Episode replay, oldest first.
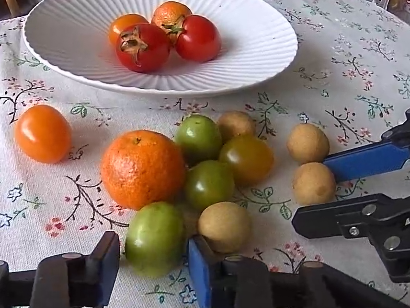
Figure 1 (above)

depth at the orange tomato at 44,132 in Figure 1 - 190 millimeters.
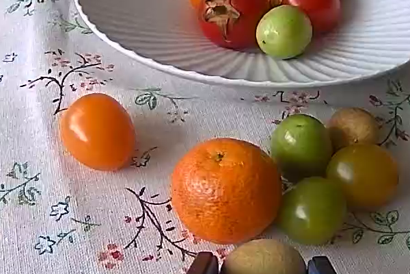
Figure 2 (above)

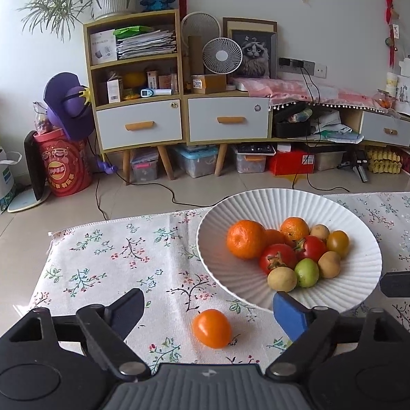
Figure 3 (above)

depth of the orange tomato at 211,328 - 203 millimeters.
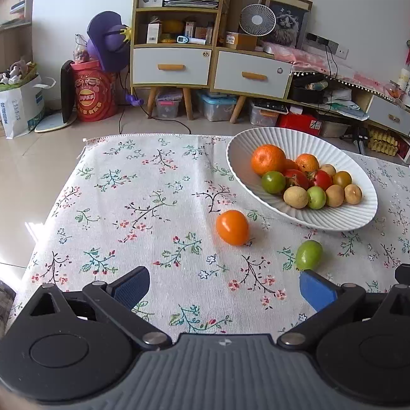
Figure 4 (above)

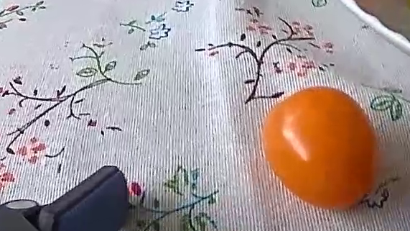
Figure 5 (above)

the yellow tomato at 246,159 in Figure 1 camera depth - 183 millimeters.
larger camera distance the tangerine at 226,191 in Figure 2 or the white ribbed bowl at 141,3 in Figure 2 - The white ribbed bowl.
